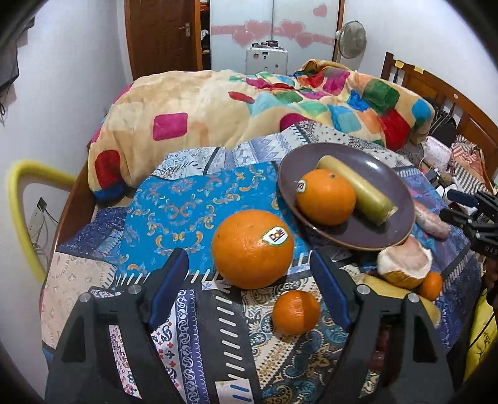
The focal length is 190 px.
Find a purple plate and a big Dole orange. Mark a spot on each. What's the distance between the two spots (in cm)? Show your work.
Purple plate: at (373, 168), depth ≈ 25.2 cm
Big Dole orange: at (252, 249), depth ≈ 12.7 cm
Gap in the image plane ≈ 21.0 cm
Depth gap = 25.2 - 12.7 = 12.5 cm
Straight-line distance = √(gap in the image plane² + depth gap²) = √(21.0² + 12.5²) = 24.4 cm
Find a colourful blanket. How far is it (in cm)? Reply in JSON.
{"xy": [249, 103], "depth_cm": 49.9}
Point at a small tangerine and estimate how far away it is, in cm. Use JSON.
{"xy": [296, 312], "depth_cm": 11.4}
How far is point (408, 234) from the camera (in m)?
0.16
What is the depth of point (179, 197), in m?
0.23
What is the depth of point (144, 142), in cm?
41.7
